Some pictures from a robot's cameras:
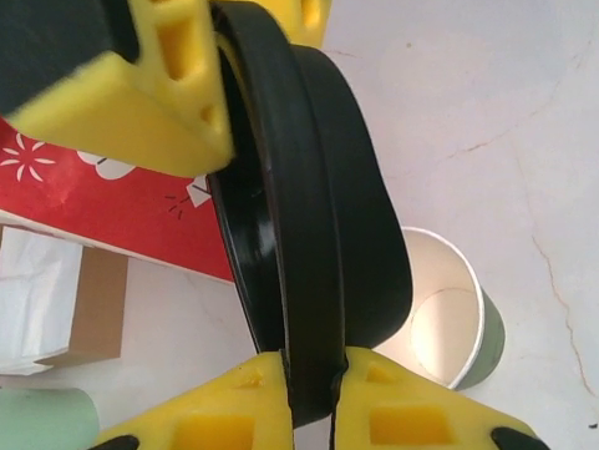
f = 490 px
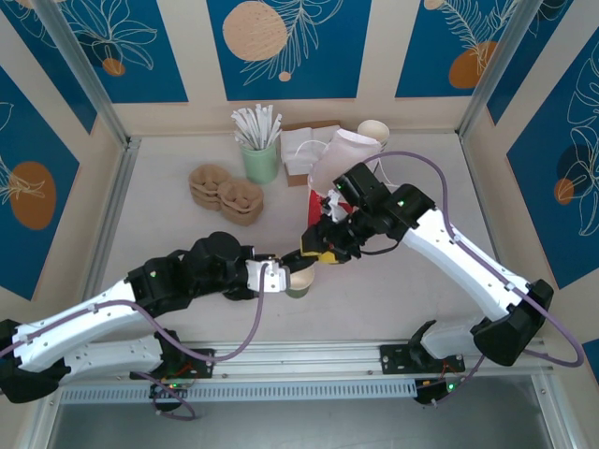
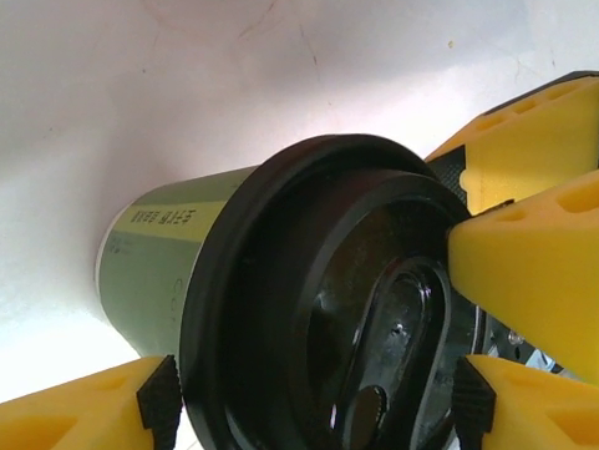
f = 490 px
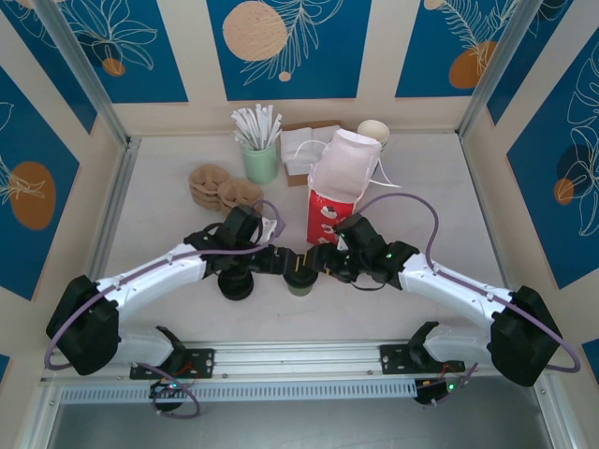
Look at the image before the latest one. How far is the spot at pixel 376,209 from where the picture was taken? about 10.0 cm
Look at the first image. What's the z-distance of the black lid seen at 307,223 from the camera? about 7.1 cm
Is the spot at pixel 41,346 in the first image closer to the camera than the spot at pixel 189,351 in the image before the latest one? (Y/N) N
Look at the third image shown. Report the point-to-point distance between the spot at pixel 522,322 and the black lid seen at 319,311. about 3.9 cm
